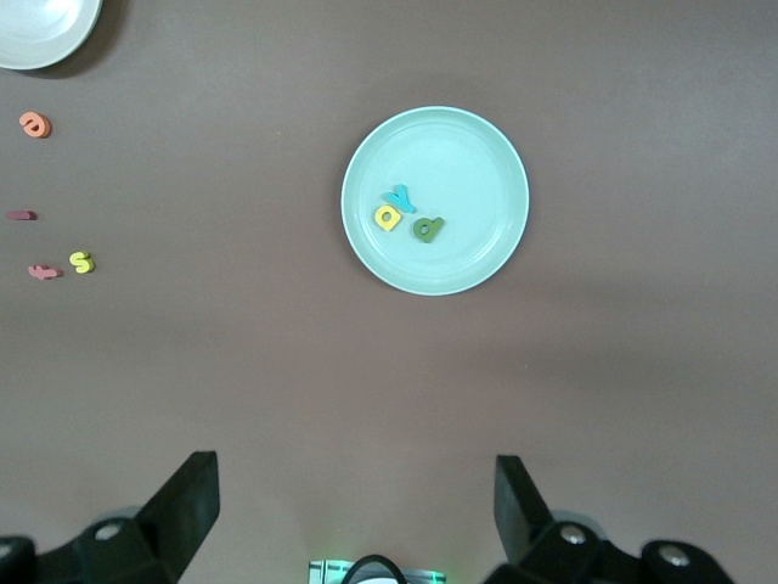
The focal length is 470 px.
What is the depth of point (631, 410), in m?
0.584
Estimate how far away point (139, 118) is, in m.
0.508
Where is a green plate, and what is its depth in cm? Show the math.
Position in the image: (475, 159)
Edges: (340, 200), (529, 200)
Apparent span = 529 - 340 = 189 px
Physical span ≈ 19.9 cm
Distance from the camera = focal length × physical span / apparent span = 470 × 19.9 / 189 = 49.5 cm
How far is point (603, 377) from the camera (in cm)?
57.3
